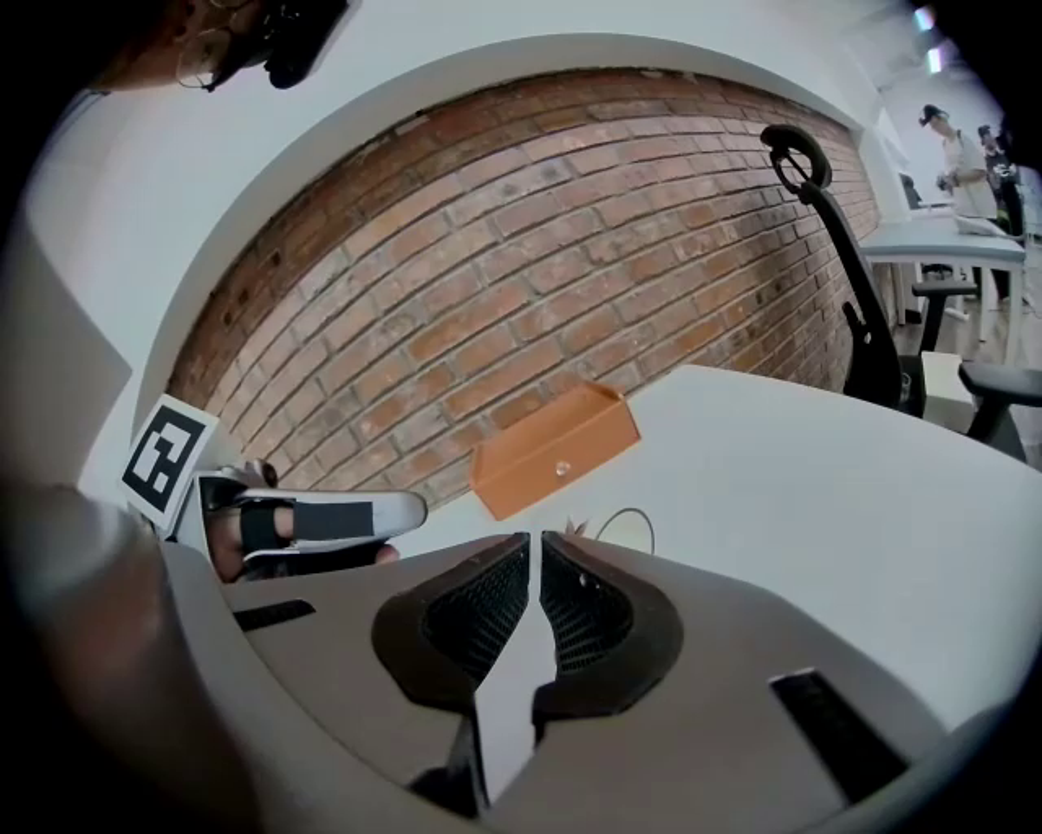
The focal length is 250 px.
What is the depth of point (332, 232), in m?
0.320
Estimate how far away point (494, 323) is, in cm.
40.8
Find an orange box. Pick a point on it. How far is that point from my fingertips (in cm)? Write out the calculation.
Where the fingertips would meet: pixel (514, 530), depth ≈ 10.7 cm
Orange box: pixel (547, 450), depth ≈ 32.5 cm
Ahead = object depth - fingertip depth = 32.5 - 10.7 = 21.8 cm
Right of the fingertips ≈ 3.2 cm
Down from the fingertips ≈ -0.5 cm
Total distance = √(ahead² + right² + down²) = √(21.8² + 3.2² + (-0.5)²) = 22.0 cm
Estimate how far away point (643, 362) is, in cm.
45.9
